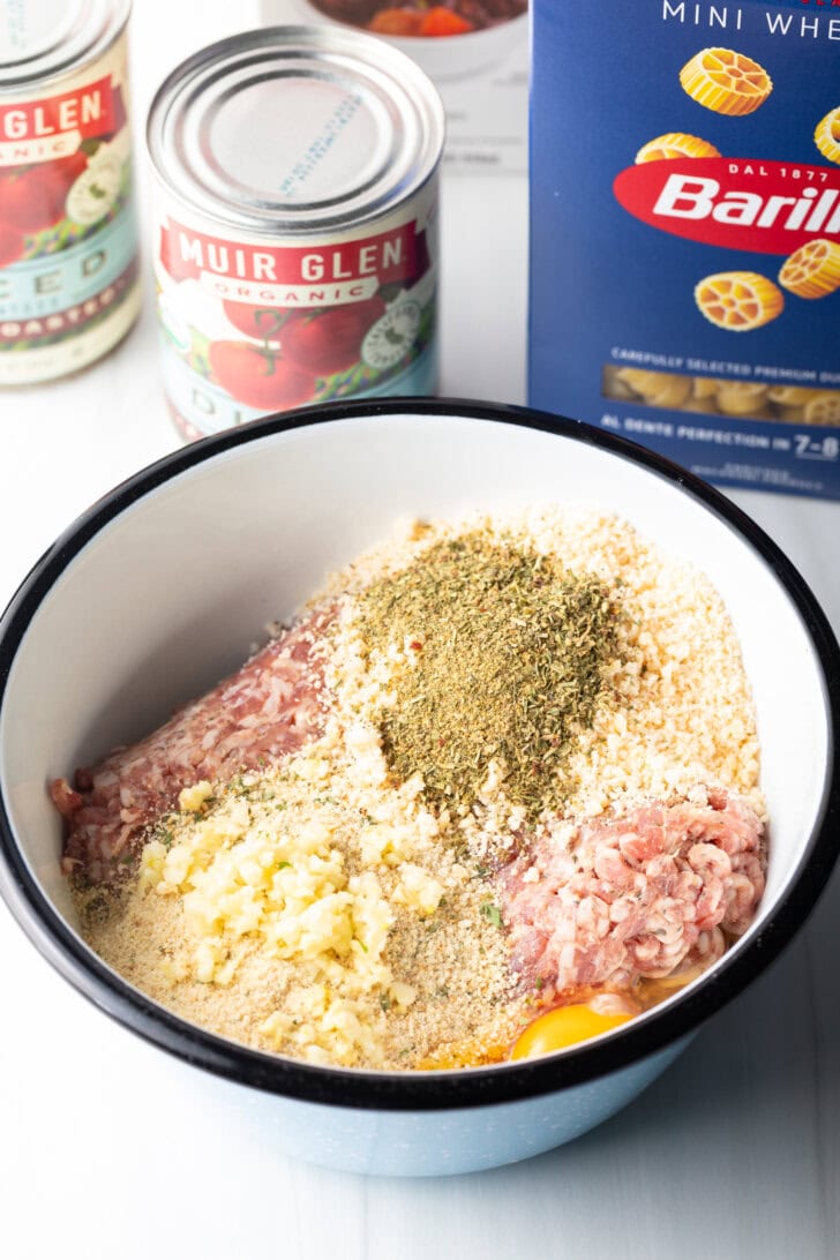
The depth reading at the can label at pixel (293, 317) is 0.664 m.
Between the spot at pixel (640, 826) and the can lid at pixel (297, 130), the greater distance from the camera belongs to the can lid at pixel (297, 130).
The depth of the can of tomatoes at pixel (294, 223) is 0.645 m.
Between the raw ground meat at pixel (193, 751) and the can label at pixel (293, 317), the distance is 0.122 m.
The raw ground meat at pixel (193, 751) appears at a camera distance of 0.617 m.
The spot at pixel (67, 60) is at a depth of 0.684 m.
